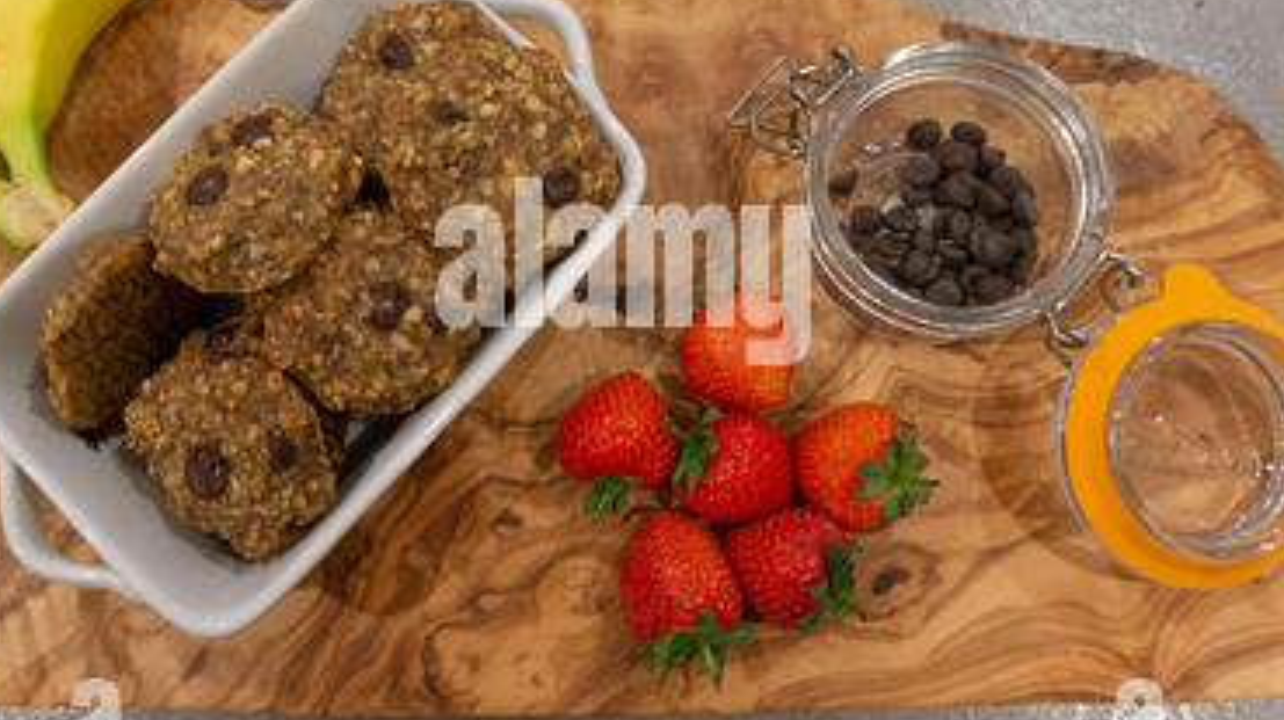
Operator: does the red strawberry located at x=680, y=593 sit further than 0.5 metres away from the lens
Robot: No
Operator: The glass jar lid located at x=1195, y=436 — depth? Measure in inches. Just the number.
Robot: 16.0
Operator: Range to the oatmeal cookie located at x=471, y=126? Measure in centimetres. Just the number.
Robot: 34.3
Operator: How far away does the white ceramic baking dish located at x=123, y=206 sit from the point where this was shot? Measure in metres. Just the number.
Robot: 0.353
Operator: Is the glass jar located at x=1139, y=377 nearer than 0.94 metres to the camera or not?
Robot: Yes
